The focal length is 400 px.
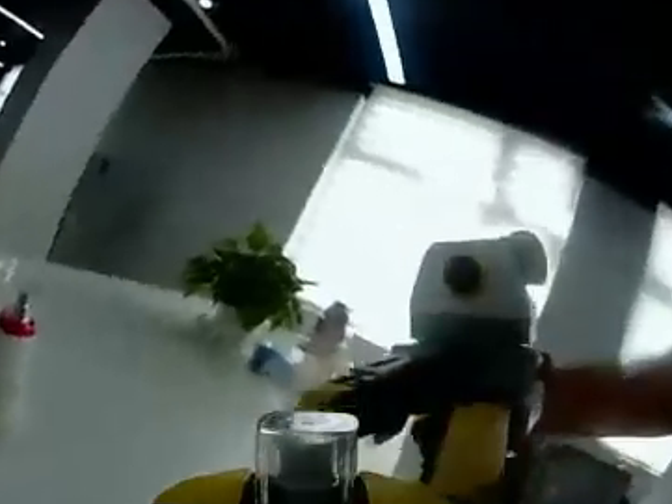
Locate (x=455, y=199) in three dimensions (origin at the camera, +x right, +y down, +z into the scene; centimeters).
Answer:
(79.6, -35.8, 254.8)

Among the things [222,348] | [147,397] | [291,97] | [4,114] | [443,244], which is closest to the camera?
[443,244]

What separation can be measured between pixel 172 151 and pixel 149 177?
0.931ft

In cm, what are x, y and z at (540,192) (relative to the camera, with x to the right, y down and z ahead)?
(141.6, -44.2, 245.5)

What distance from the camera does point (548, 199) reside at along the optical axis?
2.43m

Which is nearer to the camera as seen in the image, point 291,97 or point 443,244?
point 443,244

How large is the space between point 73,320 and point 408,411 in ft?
2.60

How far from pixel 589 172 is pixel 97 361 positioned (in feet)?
9.95

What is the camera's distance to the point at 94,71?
2.19 meters

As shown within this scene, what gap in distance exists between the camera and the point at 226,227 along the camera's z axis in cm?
275.6

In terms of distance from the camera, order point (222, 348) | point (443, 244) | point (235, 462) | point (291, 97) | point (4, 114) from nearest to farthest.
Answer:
point (443, 244), point (235, 462), point (222, 348), point (4, 114), point (291, 97)

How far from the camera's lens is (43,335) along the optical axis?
1.797ft

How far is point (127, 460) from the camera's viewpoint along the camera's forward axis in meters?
0.37

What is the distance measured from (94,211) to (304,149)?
192.6cm

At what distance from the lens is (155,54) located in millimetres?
3275

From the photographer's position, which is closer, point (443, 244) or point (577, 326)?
point (443, 244)

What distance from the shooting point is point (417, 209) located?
8.442ft

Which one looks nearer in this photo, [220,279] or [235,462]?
[235,462]

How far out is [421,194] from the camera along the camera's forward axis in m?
2.59

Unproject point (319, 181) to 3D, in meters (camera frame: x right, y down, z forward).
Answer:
(-0.113, -0.494, 2.727)

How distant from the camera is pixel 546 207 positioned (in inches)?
95.45

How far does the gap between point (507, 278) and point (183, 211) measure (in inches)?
115.81

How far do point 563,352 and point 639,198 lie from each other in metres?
1.35
